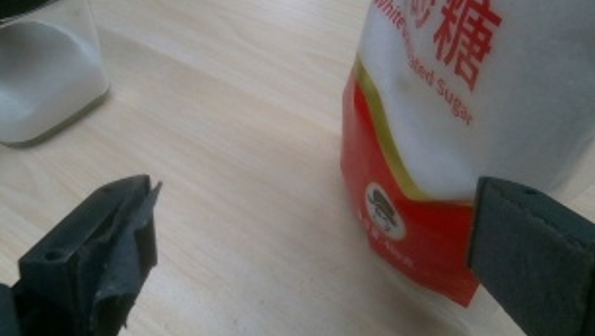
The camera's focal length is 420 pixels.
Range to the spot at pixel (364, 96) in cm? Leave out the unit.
16.3
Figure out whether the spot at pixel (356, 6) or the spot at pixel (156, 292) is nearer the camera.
spot at pixel (156, 292)
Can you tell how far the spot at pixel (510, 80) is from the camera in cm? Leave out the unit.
9.8
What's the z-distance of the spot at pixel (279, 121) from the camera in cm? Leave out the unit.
24.7
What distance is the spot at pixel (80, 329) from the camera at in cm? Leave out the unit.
6.3
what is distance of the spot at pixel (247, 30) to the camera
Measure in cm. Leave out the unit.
32.0
